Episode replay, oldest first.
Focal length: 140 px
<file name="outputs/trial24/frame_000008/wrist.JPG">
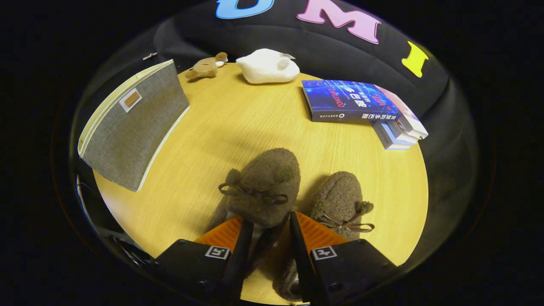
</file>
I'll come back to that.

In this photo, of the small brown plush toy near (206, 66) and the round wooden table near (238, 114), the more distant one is the small brown plush toy.
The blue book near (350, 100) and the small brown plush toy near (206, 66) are 20 inches apart.
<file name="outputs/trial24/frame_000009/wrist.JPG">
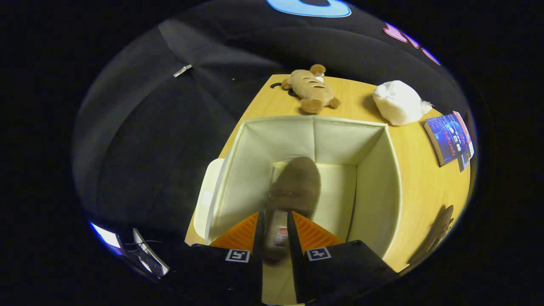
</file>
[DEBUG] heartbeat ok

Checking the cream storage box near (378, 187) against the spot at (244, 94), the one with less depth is the cream storage box near (378, 187).
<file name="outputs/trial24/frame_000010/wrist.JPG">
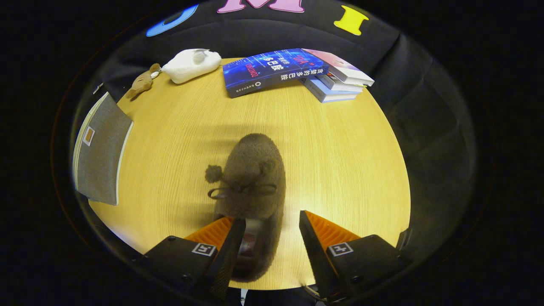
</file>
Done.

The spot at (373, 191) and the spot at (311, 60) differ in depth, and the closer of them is the spot at (373, 191).
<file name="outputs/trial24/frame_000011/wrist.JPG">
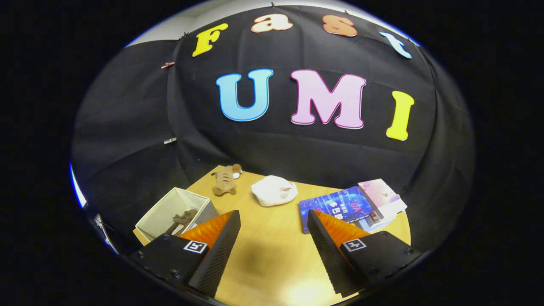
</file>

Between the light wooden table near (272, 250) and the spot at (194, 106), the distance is 42 inches.
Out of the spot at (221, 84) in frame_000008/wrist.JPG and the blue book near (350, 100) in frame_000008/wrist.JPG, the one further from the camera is the spot at (221, 84) in frame_000008/wrist.JPG.
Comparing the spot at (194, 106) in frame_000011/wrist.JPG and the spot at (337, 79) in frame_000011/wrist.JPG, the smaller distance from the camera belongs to the spot at (337, 79) in frame_000011/wrist.JPG.
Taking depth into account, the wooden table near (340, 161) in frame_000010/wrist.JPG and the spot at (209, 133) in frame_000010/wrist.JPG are 10 inches apart.
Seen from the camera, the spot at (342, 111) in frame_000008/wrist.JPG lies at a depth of 11 inches.
